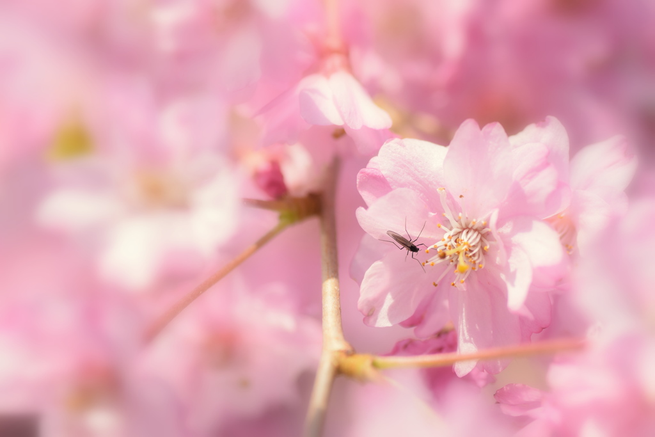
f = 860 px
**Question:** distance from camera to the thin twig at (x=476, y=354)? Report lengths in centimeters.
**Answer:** 9.4 centimeters.

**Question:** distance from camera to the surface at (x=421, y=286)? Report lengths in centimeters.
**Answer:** 11.0 centimeters.

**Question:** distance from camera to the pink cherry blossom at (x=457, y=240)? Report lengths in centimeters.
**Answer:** 11.2 centimeters.

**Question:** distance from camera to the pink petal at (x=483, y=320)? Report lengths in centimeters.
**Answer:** 10.7 centimeters.

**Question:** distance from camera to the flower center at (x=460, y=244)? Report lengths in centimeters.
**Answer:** 11.0 centimeters.

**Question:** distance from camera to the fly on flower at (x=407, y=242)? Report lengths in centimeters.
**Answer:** 10.8 centimeters.

